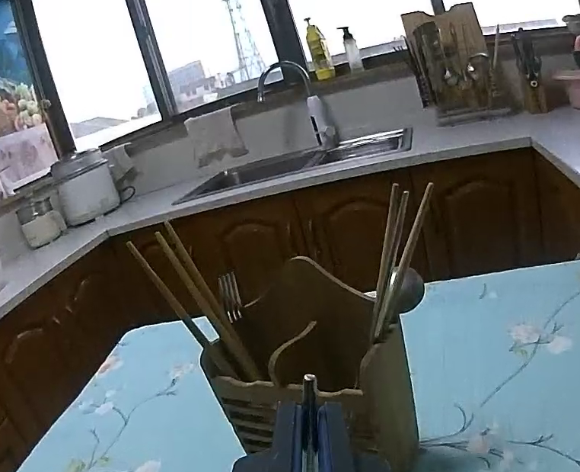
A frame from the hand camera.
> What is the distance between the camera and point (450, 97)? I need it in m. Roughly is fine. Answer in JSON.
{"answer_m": 1.40}
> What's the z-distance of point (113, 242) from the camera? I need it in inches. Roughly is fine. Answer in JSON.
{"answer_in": 59}
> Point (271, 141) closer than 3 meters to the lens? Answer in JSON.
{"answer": true}
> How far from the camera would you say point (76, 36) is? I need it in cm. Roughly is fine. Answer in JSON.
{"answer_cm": 194}
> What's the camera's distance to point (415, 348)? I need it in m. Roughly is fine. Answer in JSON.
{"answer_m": 0.48}
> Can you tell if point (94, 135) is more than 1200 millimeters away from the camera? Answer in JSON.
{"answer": true}
